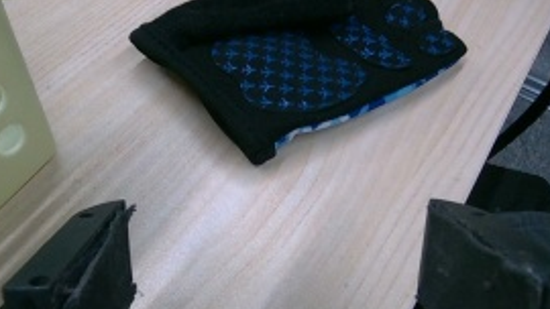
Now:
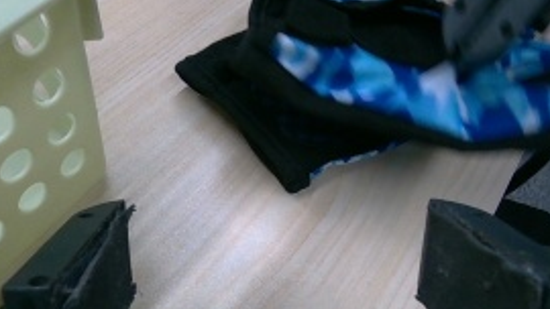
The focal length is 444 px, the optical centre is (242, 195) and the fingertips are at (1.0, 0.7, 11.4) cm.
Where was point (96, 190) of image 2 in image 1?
[46, 170]
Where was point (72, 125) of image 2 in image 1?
[1, 96]
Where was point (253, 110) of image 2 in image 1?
[213, 78]
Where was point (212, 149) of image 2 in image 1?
[172, 122]
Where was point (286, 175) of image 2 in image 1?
[250, 146]
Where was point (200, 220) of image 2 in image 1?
[159, 198]
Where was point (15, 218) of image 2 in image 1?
out of view
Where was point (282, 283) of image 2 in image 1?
[247, 261]
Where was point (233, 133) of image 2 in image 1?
[194, 104]
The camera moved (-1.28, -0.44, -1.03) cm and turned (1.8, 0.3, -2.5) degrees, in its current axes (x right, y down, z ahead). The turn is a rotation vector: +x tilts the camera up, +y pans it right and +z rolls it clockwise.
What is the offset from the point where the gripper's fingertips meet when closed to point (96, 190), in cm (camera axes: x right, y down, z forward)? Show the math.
Same point in image 1: (46, 170)
Lens distortion: small
Corrected for the turn = (46, 170) rotated by (-1.8, -0.3, 2.5) degrees = (45, 175)
Shift in x = 45 - 96 = -51 px
Pixels from centre = 45 - 242 = -197 px
Depth = (focal length * move right - pixels from centre * move ahead) / shift = (444 * (-1.28) - (-197) * (-1.03)) / (-51) = (-568.32 - 202.91) / (-51) = -771.23 / (-51) = 15.1 cm
Right of the camera = (x - centre x) * depth / focal length = (96 - 242) * 15.1 / 444 = -5.0 cm
Down from the camera = (y - centre y) * depth / focal length = (190 - 195) * 15.1 / 444 = -0.2 cm
Offset = (right, down, depth) - fingertips = (-5.0, -0.2, 15.1) - (1.0, 0.7, 11.4) = (-6.0, -0.9, 3.7) cm
Would the fingertips close on that exact spot? no
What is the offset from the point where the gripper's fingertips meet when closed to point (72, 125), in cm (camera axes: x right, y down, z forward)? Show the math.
Same point in image 1: (1, 96)
Lens distortion: small
Corrected for the turn = (1, 96) rotated by (-1.8, -0.3, 2.5) degrees = (4, 100)
Shift in x = 4 - 72 = -68 px
Pixels from centre = 4 - 242 = -238 px
Depth = (focal length * move right - pixels from centre * move ahead) / shift = (444 * (-1.28) - (-238) * (-1.03)) / (-68) = (-568.32 - 245.14) / (-68) = -813.46 / (-68) = 12.0 cm
Right of the camera = (x - centre x) * depth / focal length = (72 - 242) * 12.0 / 444 = -4.6 cm
Down from the camera = (y - centre y) * depth / focal length = (125 - 195) * 12.0 / 444 = -1.9 cm
Offset = (right, down, depth) - fingertips = (-4.6, -1.9, 12.0) - (1.0, 0.7, 11.4) = (-5.6, -2.6, 0.6) cm
Would the fingertips close on that exact spot? no
